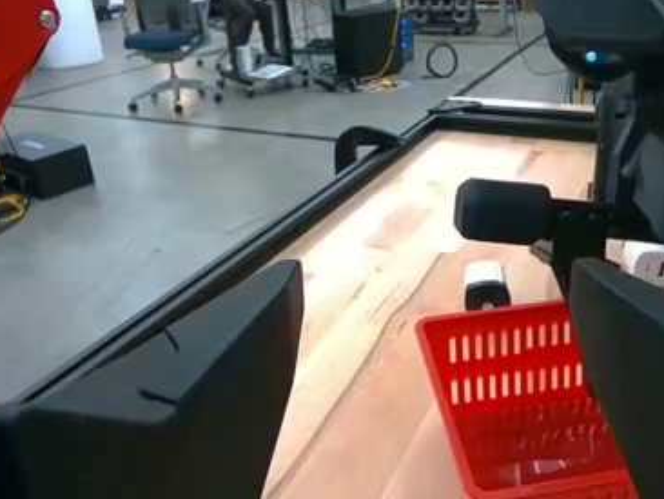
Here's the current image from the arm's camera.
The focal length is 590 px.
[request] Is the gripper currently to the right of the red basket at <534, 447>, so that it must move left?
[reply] no
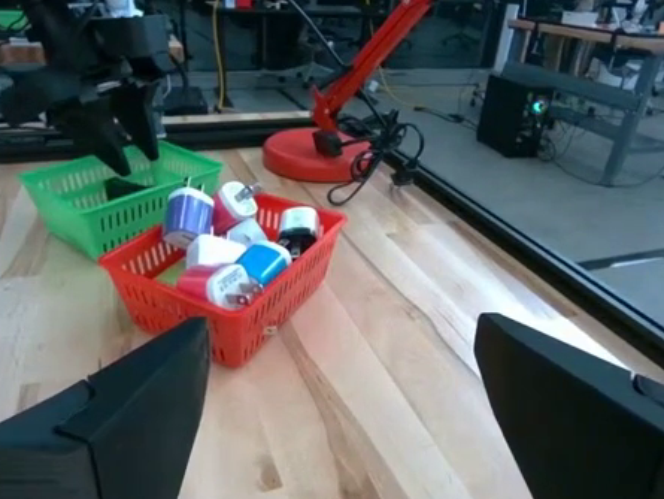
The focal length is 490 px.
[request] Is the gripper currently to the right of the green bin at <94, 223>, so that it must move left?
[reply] yes
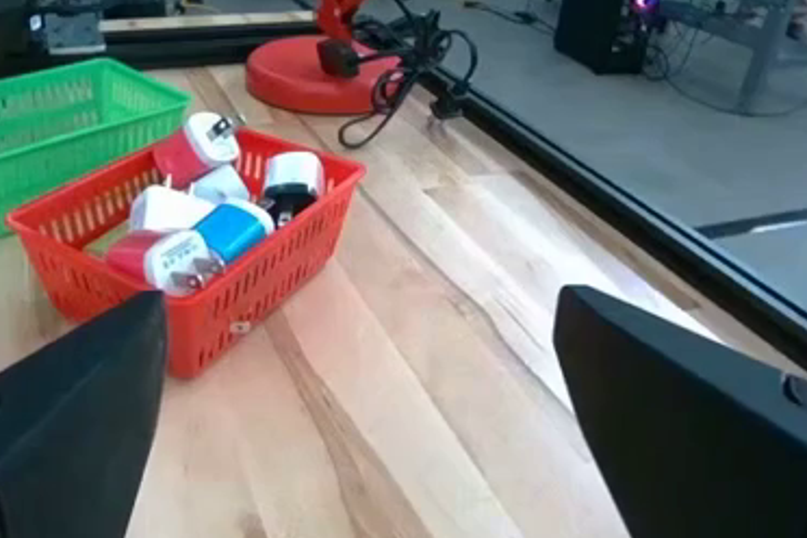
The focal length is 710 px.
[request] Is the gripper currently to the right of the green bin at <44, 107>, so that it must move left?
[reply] yes
